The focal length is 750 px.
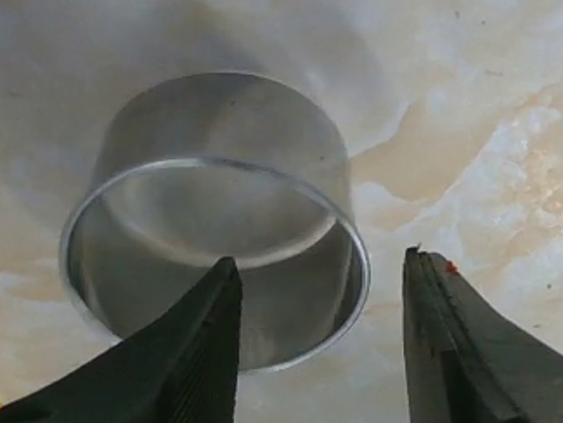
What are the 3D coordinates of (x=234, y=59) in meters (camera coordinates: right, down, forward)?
(-0.011, -0.035, 0.174)

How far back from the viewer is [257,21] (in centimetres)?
16.7

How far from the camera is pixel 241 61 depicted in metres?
0.17

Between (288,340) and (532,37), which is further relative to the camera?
(288,340)

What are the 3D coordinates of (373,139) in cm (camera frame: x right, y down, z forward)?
(2.4, -1.9, 19.0)

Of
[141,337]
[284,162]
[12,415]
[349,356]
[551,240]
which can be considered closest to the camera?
[12,415]

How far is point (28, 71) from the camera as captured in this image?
6.90 inches

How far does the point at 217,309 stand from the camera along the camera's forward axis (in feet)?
0.38

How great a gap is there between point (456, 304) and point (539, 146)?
95 mm

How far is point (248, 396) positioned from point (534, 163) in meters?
0.13

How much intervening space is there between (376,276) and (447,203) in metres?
0.04

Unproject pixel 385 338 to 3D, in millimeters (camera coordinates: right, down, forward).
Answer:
(35, 42, 249)

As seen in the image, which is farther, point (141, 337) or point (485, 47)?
point (485, 47)

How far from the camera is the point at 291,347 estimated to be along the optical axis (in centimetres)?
19.7

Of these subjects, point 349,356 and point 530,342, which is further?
point 349,356

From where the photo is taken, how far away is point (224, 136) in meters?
0.16

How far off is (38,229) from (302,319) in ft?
0.25

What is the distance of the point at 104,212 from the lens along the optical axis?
192 mm

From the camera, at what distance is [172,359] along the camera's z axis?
93 mm

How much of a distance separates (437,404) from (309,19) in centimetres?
9.3

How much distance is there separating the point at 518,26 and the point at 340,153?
0.171 feet

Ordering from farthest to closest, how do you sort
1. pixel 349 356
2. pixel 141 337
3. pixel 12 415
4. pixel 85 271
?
pixel 349 356 > pixel 85 271 > pixel 141 337 > pixel 12 415

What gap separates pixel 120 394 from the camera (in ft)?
0.27
